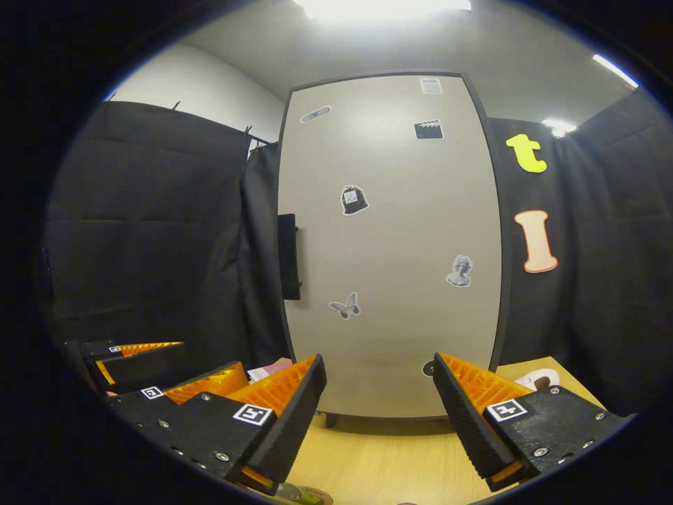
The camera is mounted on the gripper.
Which is farther away in this picture, the spot at [310, 349] or the spot at [402, 353]?
Answer:
the spot at [310, 349]
Which of the handle at [288, 257] and the spot at [303, 395] is at the front, depth-wise?
Answer:
the spot at [303, 395]
What's the distance between the spot at [345, 363] and the handle at [288, 257]?
Answer:
around 22.3 cm
From this vantage point, how far off is the spot at [345, 363]?
Answer:
around 33.5 cm
